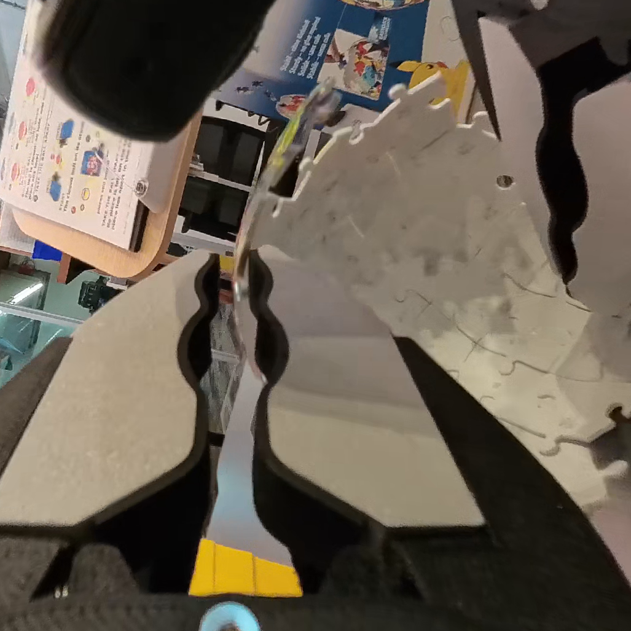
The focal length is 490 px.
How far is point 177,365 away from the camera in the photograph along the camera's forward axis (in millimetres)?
85

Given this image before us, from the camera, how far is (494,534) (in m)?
0.068

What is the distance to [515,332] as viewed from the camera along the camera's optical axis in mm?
197

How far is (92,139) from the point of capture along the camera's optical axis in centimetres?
39.6

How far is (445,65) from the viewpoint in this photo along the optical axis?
0.955ft

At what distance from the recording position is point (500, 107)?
14.5cm

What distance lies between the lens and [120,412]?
0.246ft

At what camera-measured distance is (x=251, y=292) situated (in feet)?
0.406

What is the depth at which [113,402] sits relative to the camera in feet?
0.251

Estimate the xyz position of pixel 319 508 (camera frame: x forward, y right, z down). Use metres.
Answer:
(0.068, 0.000, 0.025)

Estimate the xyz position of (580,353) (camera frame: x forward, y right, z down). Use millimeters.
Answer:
(187, 87, 12)

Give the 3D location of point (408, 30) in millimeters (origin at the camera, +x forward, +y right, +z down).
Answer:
(283, 49, -161)
